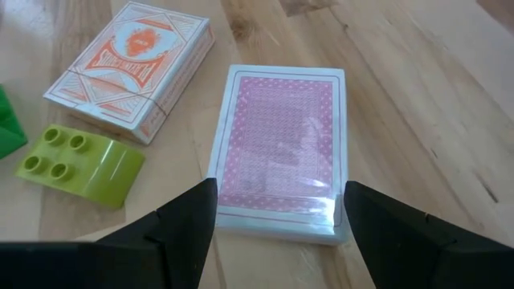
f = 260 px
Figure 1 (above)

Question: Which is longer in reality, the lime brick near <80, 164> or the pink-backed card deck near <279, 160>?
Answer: The pink-backed card deck

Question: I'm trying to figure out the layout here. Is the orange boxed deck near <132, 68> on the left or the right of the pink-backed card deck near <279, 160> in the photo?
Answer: Left

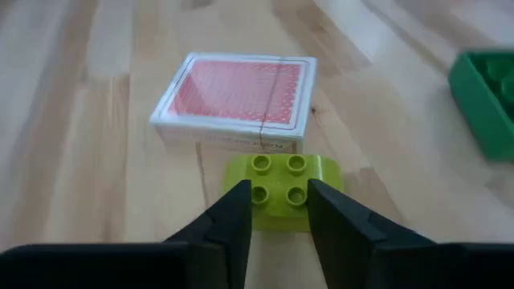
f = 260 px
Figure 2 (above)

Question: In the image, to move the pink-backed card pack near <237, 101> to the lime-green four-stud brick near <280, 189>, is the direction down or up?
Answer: Down

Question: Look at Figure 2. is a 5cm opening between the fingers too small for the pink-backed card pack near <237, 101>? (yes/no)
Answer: Yes

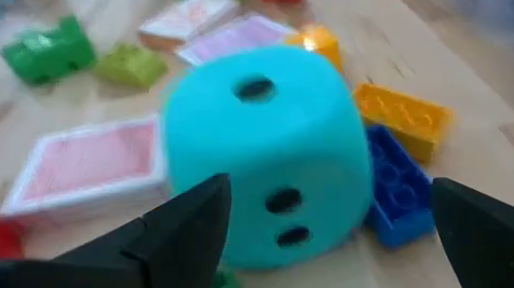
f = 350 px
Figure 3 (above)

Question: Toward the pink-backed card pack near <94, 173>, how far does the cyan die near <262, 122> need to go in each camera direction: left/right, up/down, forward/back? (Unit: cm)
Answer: Left: 10.7cm, then down: 2.8cm, then forward: 7.8cm

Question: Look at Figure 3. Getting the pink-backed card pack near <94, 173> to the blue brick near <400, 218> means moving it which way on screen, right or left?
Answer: Right

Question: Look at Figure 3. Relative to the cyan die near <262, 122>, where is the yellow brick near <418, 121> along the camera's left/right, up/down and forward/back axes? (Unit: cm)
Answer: Right: 8.5cm, then up: 0.3cm, then forward: 8.5cm

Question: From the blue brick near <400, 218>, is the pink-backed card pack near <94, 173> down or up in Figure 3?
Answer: Up

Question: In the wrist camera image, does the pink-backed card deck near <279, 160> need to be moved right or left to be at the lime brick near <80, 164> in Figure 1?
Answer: Left

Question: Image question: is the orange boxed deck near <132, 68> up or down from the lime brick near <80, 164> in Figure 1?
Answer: Up

